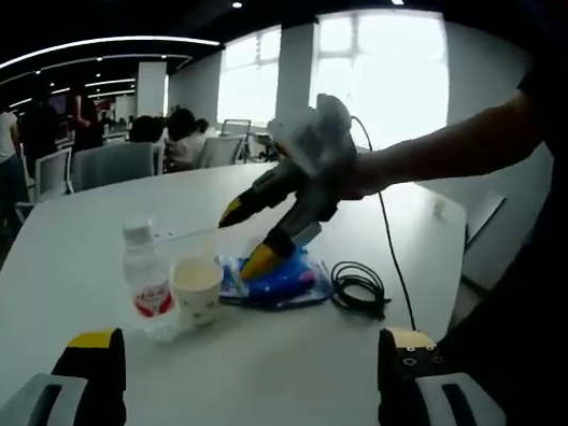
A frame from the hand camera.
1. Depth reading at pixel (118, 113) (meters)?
roughly 4.22 m
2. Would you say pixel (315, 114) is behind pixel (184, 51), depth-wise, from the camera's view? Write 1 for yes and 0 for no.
0
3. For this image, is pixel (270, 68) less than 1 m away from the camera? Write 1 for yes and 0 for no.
0
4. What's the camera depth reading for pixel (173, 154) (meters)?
roughly 1.31 m
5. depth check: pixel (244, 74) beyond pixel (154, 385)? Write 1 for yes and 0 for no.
1
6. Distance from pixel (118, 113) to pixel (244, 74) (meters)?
roughly 3.44 m
